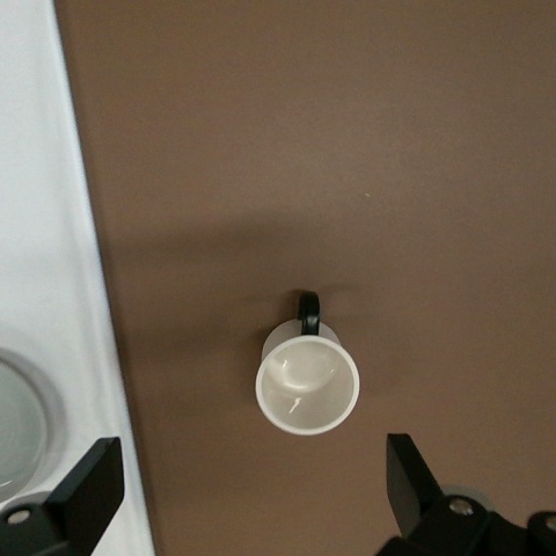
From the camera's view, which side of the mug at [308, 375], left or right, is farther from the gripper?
right
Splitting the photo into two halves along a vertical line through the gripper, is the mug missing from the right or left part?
left
